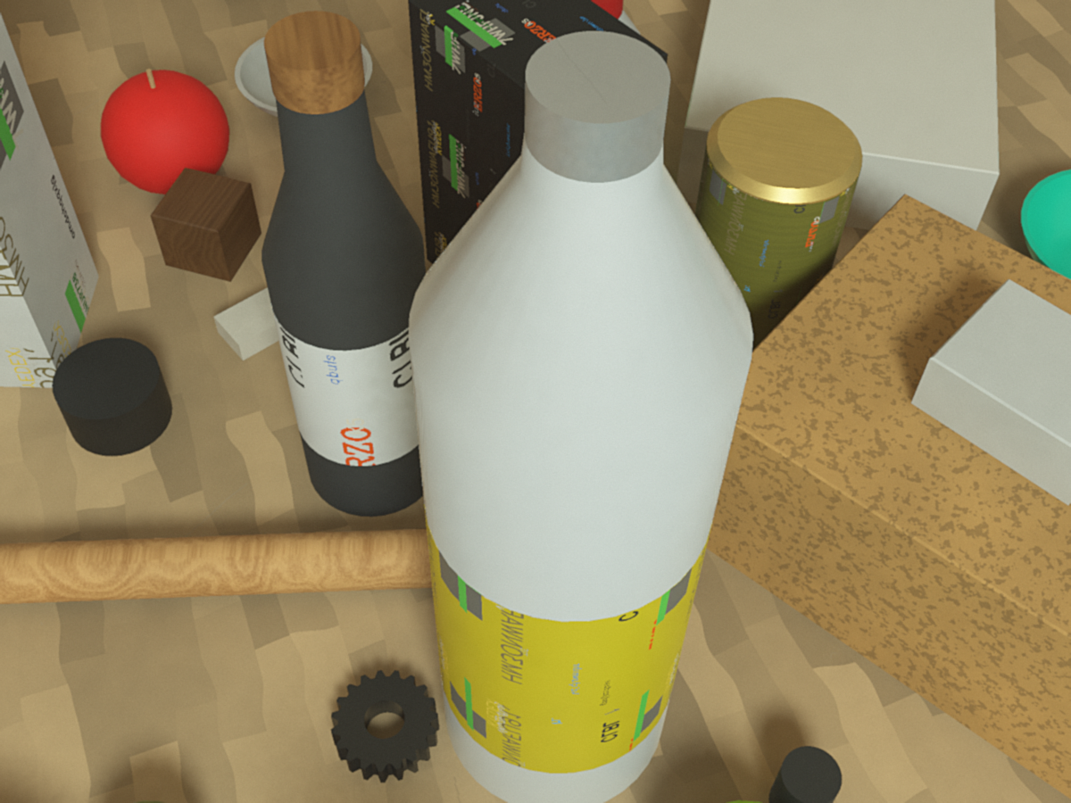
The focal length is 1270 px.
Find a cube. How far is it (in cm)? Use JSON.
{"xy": [207, 224], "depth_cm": 61.8}
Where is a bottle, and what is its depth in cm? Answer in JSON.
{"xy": [573, 433], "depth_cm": 29.4}
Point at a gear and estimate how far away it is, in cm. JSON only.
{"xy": [395, 747], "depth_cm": 48.4}
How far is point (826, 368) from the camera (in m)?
0.499
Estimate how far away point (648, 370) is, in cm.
29.0
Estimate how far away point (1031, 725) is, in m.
0.475
